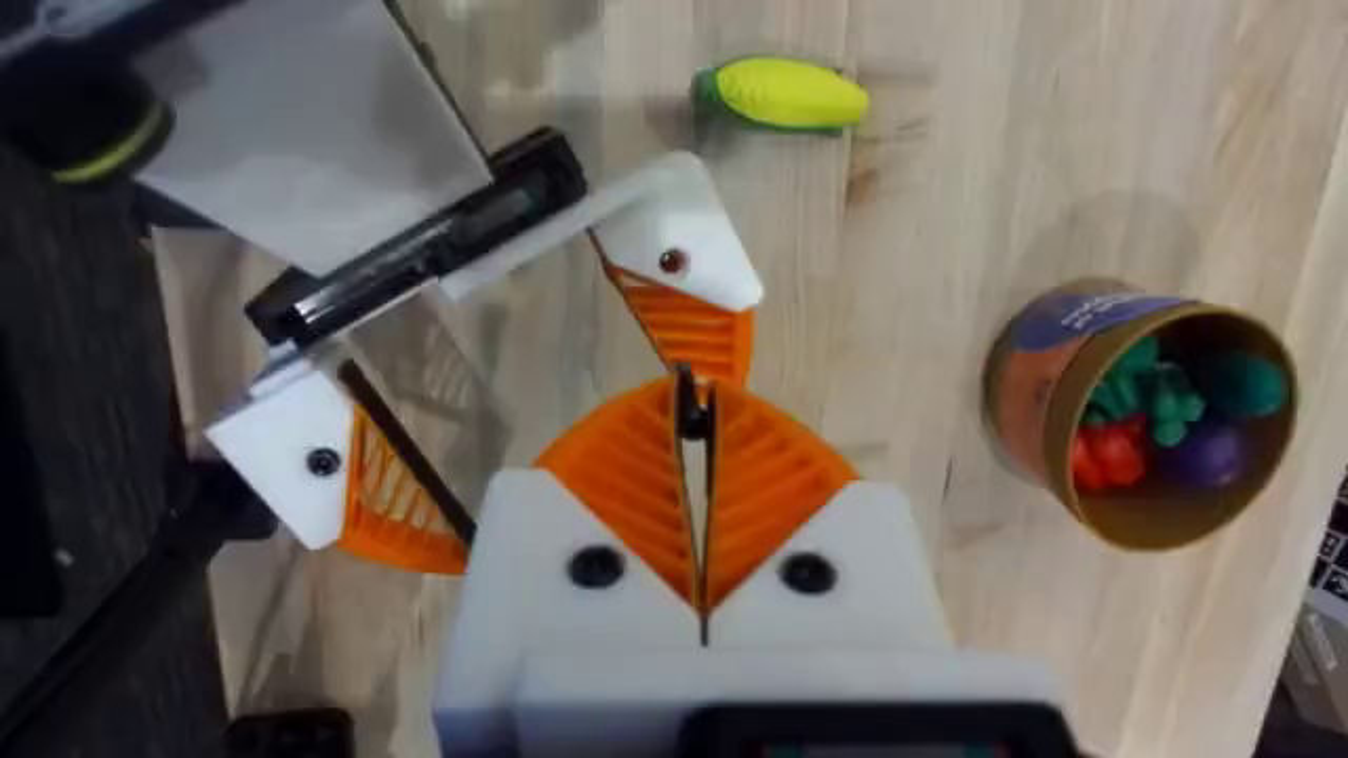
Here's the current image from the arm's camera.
Camera distance of the bucket @ column 1140, row 411? A rough figure will do. Don't use digits. Answer: Forty-three centimetres.
Okay, and how long is the yellow-green vegetable @ column 784, row 93? A rough figure will do. Don't use digits. Answer: Nine centimetres.
what depth is the yellow-green vegetable @ column 784, row 93 at
A rough figure will do. Don't use digits. Answer: Thirty-nine centimetres.
What's the minimum gripper opening that fits around the yellow-green vegetable @ column 784, row 93? A rough figure will do. Don't use digits. Answer: Four centimetres.
